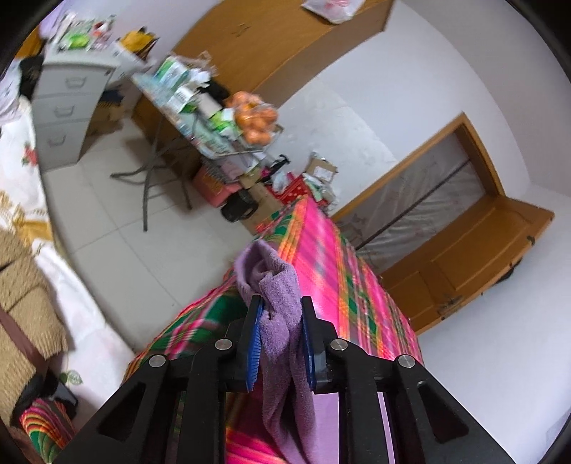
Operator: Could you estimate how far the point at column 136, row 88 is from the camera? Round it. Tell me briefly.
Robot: Somewhere near 98 centimeters.
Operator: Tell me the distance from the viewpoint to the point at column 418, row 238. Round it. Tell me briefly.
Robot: Approximately 190 centimeters.
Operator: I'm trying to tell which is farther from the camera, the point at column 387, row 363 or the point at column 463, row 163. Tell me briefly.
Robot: The point at column 463, row 163 is the more distant one.
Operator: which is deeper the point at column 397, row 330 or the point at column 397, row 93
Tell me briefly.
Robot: The more distant is the point at column 397, row 93.
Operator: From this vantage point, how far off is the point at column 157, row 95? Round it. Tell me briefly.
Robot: It's 57 centimeters away.
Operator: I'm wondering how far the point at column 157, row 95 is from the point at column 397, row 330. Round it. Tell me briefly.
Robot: About 115 centimeters, straight-line.
